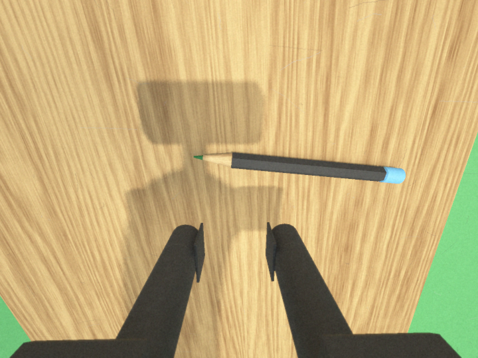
**Question:** my fingertips and the pencil, less than 12 cm apart? Yes or no?
**Answer:** yes

**Question:** Distance, please: fingertips to the spot at (101, 45). (Unit: cm) Use a full sentence.
**Answer:** From the fingertips, the distance to the spot at (101, 45) comes to 12.6 cm.

**Question:** do i go right to grab the spot at (447, 252)? Yes or no?
**Answer:** yes

**Question:** If the gripper were to line up with the spot at (134, 286), would it shift left or right? Use a full sentence.
**Answer:** In the photo, the spot at (134, 286) is found to the left of the gripper.

**Question:** gripper pushed 10 cm where it points... still short of the spot at (134, 286)? Yes or no?
**Answer:** no

**Question:** How far ahead, along the approach direction, is the spot at (447, 252) from the gripper fingers in cm? Use a full sentence.
**Answer:** For the fingertips to be even with the spot at (447, 252), the arm must advance 5.6 cm.

